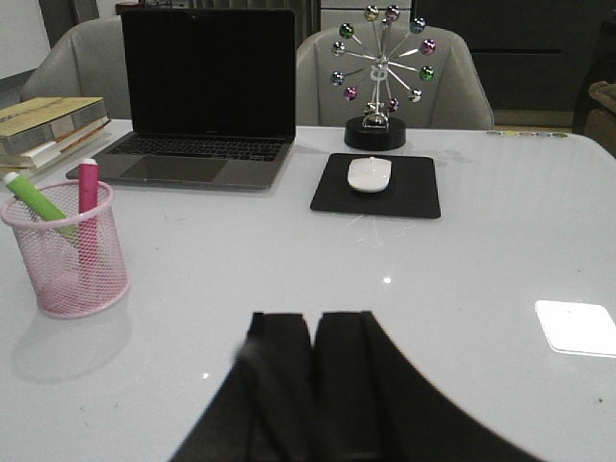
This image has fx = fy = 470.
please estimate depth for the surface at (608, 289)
455 millimeters.

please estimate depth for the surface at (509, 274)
478 millimeters.

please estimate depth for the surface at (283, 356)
98 millimeters.

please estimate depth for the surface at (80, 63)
1197 millimeters.

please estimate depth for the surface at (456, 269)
487 millimeters.

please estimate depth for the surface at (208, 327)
415 millimeters.

